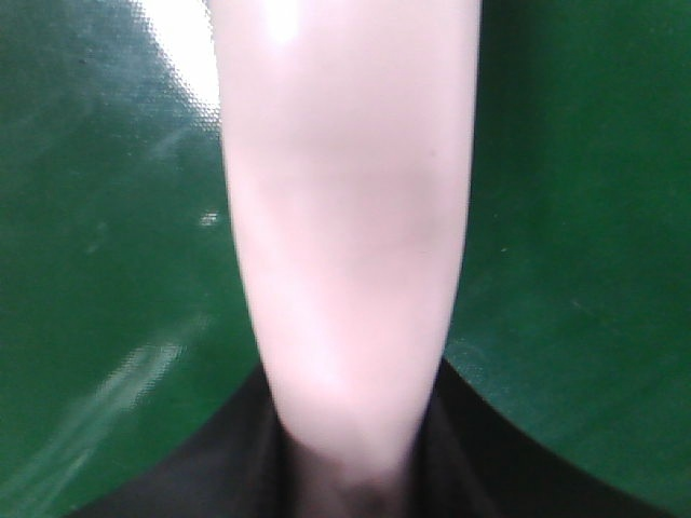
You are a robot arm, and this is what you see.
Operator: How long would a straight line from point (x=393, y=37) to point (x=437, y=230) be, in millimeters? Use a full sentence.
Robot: In the real scene, point (x=393, y=37) and point (x=437, y=230) are separated by 30 millimeters, point to point.
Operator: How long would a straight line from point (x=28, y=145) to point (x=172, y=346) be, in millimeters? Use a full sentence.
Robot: In the real scene, point (x=28, y=145) and point (x=172, y=346) are separated by 68 millimeters, point to point.
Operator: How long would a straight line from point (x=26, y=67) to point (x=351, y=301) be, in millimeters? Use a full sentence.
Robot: In the real scene, point (x=26, y=67) and point (x=351, y=301) are separated by 113 millimeters, point to point.
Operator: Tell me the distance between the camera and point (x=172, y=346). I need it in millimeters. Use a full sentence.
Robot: The scene depth at point (x=172, y=346) is 160 millimeters.
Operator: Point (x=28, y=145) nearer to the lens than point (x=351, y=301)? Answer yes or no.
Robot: no
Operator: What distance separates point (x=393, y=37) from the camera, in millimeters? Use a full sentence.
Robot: The estimated depth of point (x=393, y=37) from the camera is 73 millimeters.
